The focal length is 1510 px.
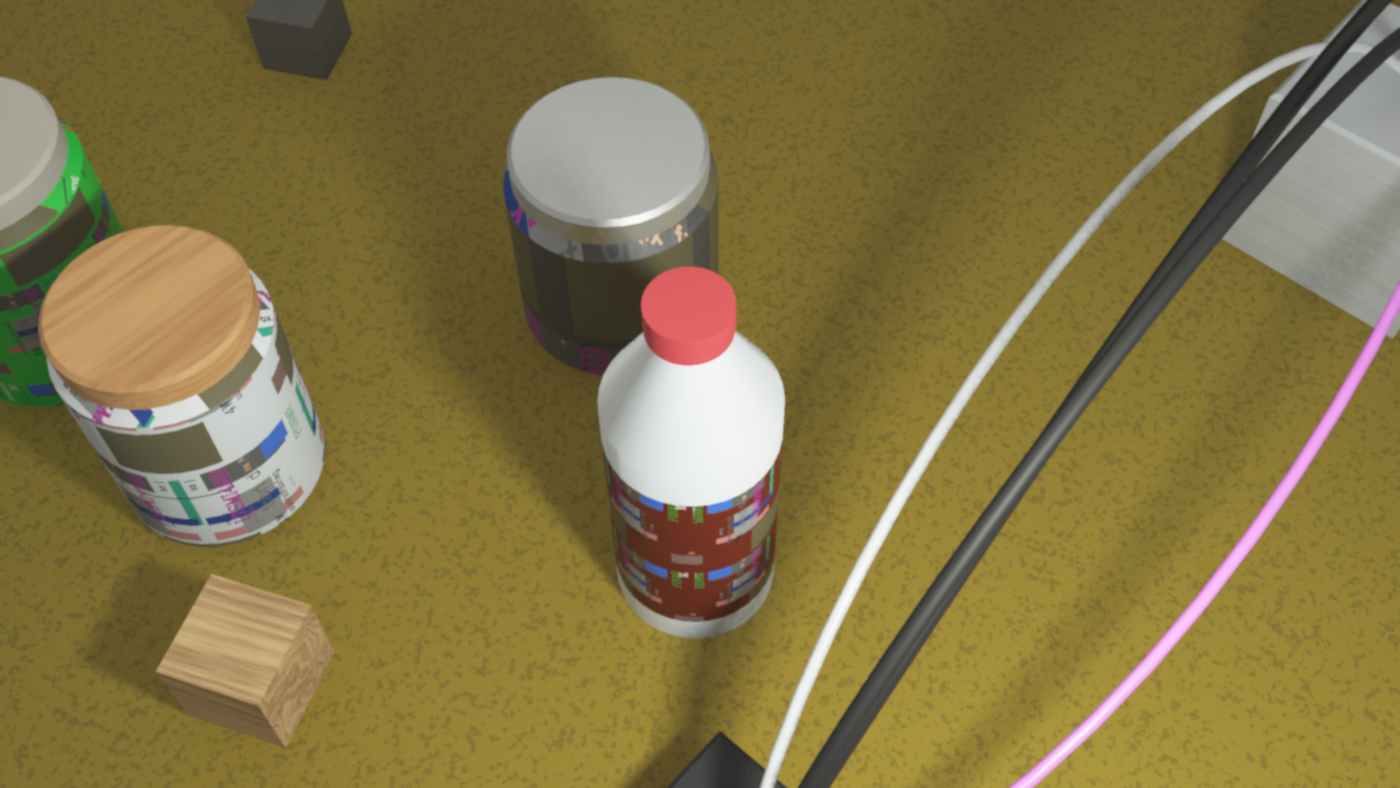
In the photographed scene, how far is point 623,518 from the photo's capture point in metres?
0.55

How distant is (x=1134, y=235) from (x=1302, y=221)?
0.08 meters

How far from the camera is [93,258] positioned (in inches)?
22.45

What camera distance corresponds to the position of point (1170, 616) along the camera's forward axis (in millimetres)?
611

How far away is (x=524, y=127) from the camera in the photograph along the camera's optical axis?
62.1cm

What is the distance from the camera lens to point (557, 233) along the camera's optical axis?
604 mm

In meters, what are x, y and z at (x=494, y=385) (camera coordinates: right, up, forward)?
(-0.092, 0.004, 0.678)

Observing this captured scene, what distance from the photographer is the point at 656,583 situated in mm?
575

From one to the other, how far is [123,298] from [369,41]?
0.29m

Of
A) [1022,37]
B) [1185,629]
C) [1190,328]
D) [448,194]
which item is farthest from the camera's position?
[1022,37]

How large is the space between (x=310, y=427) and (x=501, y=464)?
82 mm

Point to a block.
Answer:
(247, 660)

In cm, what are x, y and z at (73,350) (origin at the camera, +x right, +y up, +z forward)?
(-22.7, 1.6, 54.6)

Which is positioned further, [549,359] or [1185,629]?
[549,359]

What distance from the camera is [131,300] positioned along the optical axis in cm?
55.9

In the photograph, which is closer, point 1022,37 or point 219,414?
point 219,414

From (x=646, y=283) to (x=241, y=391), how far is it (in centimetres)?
16.6

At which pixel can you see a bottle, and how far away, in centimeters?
(692,459), 50.1 centimeters

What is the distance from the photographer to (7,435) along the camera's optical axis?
0.67 metres
